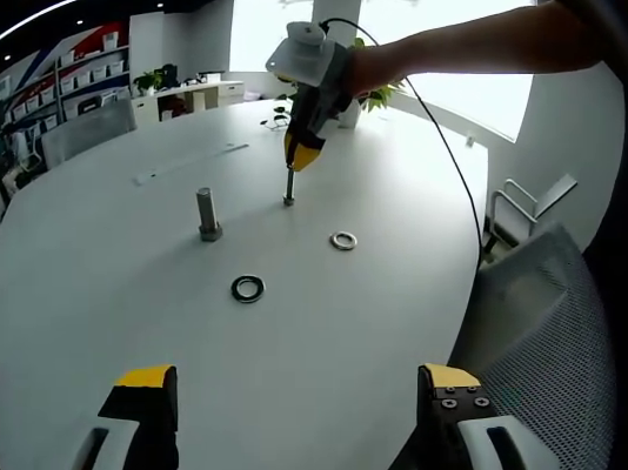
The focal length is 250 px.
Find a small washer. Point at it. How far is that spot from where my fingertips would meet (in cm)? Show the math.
Where the fingertips would meet: pixel (297, 378), depth ≈ 11.6 cm
Small washer: pixel (246, 279), depth ≈ 26.0 cm
Ahead = object depth - fingertip depth = 26.0 - 11.6 = 14.4 cm
Right of the fingertips ≈ -5.0 cm
Down from the fingertips ≈ -4.1 cm
Distance = √(ahead² + right² + down²) = √(14.4² + (-5.0)² + (-4.1)²) = 15.8 cm
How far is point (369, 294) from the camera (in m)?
0.258
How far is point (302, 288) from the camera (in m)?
0.259
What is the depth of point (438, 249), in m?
0.324
